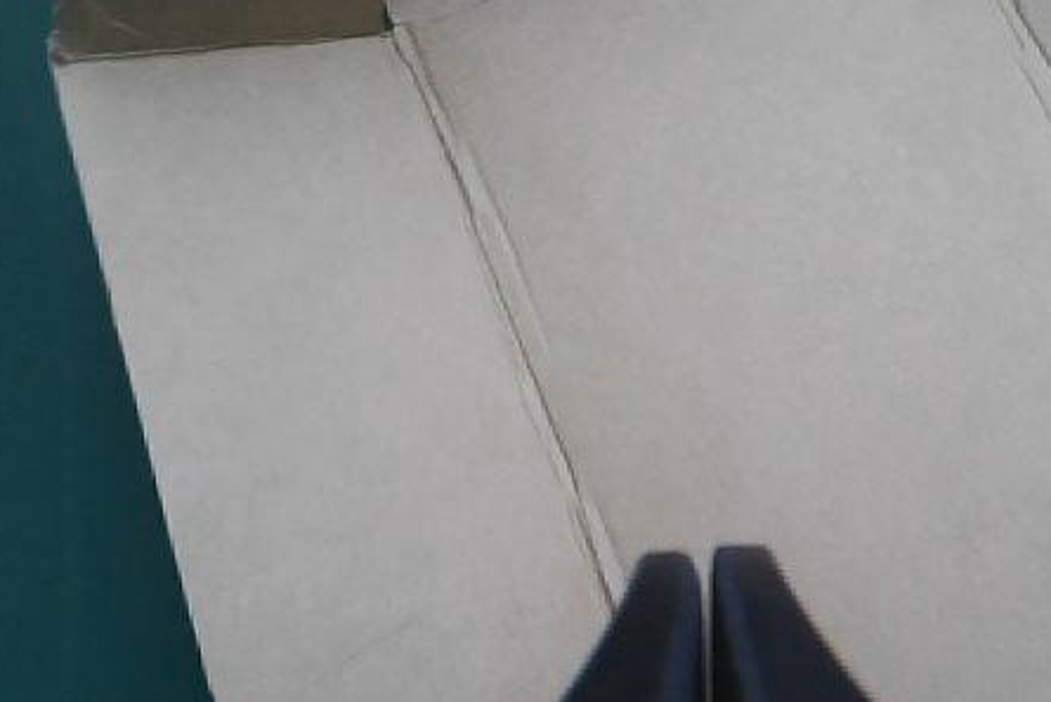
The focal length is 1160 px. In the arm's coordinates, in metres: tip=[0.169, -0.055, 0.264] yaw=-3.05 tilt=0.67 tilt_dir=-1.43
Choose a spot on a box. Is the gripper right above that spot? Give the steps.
Box: at (891, 294)
Where the gripper would land: (731, 671)
Error right in the image ≈ 0.051 m
Error up in the image ≈ 0.104 m
Image right, in the arm's axes = (cos(yaw), sin(yaw)) = (cos(-3.05), sin(-3.05)) = (-0.996, -0.091)
Image up, in the arm's axes = (-sin(yaw), cos(yaw)) = (0.091, -0.996)
Move = error right × image right + error up × image up = 0.051 × (-0.996, -0.091) + 0.104 × (0.091, -0.996) = (-0.041, -0.108) m
Goal = tip + move = (0.169, -0.055) + (-0.041, -0.108) = (0.128, -0.163) m
Distance to move = √((-0.041)² + (-0.108)²) = 0.116 m
Lined up (within 0.02 m)? 0.116 ≥ 0.02, so no
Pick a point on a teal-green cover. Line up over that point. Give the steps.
Teal-green cover: at (41, 533)
Where the gripper would land: (731, 671)
Error right in the image ≈ -0.198 m
Error up in the image ≈ 0.044 m
Image right, in the arm's axes = (cos(yaw), sin(yaw)) = (cos(-3.05), sin(-3.05)) = (-0.996, -0.091)
Image up, in the arm's axes = (-sin(yaw), cos(yaw)) = (0.091, -0.996)
Move = error right × image right + error up × image up = -0.198 × (-0.996, -0.091) + 0.044 × (0.091, -0.996) = (0.201, -0.026) m
Goal = tip + move = (0.169, -0.055) + (0.201, -0.026) = (0.370, -0.081) m
Distance to move = √(0.201² + (-0.026)²) = 0.203 m
Lined up to begin with (within 0.02 m)? 0.203 ≥ 0.02, so no
